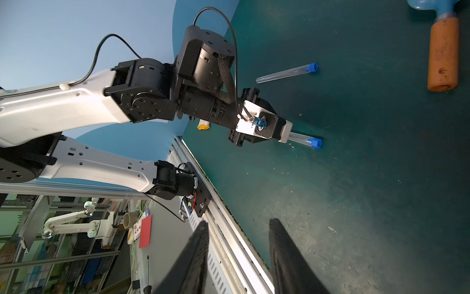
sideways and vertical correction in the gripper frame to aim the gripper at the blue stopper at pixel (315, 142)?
Move the gripper 13.6 centimeters right and 4.5 centimeters down.

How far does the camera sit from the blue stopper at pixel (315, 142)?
28.2 centimeters.

